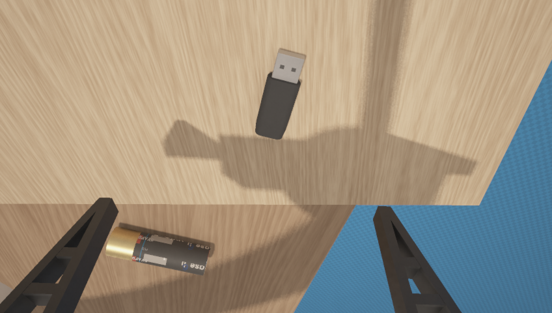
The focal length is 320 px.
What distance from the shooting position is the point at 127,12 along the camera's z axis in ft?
0.454

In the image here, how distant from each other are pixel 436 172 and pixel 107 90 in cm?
18.3

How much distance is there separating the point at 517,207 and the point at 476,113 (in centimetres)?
130.9

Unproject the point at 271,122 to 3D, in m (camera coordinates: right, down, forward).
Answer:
(-0.002, -0.017, 0.161)

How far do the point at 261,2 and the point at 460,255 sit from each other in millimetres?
1583

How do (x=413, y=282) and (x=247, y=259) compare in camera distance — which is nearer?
(x=247, y=259)

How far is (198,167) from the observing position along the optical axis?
196 millimetres

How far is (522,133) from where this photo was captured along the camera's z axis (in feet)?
3.213

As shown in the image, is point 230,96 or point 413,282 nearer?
point 230,96

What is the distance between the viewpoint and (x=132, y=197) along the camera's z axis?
218mm

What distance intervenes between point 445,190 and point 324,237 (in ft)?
0.280

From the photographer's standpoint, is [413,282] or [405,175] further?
[413,282]

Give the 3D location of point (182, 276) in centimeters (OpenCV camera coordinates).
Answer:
(-8.2, 10.4, 28.3)

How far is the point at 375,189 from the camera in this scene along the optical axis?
19.7 cm

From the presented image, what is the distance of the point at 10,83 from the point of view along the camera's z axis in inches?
6.53

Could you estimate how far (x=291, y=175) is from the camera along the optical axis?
0.194 metres

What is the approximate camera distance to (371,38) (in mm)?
138
